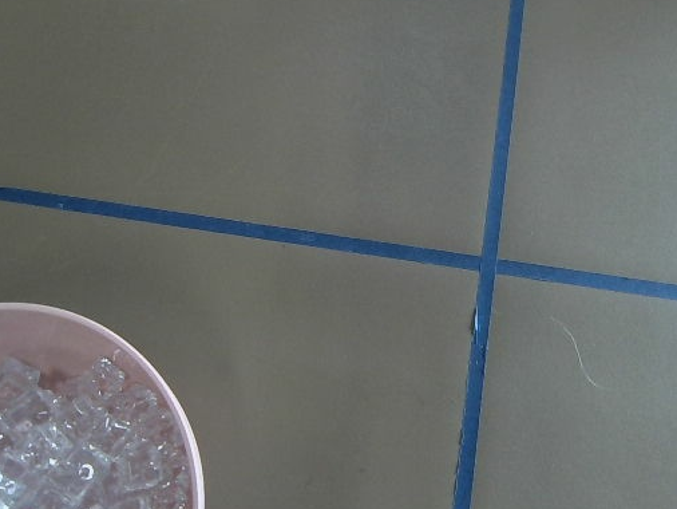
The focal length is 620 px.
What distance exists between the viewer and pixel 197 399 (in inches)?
15.33

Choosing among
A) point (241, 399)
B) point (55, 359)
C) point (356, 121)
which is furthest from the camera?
point (356, 121)

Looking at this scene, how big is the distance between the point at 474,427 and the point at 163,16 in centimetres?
36.2

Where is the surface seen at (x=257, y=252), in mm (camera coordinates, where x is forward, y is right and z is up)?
(412, -53, 1)

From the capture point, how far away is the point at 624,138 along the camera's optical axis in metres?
0.421

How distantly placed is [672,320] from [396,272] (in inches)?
7.05

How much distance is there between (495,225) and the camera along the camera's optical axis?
16.13 inches

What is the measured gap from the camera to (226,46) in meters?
0.452

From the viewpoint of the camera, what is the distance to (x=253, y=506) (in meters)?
0.372

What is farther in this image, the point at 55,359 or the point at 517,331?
the point at 517,331

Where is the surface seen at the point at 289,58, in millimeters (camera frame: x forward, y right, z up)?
(447, -35, 141)

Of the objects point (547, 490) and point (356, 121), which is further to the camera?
point (356, 121)

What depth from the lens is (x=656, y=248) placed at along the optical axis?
40.1cm

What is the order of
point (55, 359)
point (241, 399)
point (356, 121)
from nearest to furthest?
1. point (55, 359)
2. point (241, 399)
3. point (356, 121)

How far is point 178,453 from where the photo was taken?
1.130 feet

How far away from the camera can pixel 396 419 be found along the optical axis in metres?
0.381

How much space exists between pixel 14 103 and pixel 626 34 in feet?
1.451

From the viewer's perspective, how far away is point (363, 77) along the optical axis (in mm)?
441

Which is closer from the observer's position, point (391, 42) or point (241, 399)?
point (241, 399)

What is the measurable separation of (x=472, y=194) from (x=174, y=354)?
222mm

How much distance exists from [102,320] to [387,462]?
203mm

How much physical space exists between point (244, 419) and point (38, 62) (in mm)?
297

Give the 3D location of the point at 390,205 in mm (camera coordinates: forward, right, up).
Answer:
(416, 35, 33)
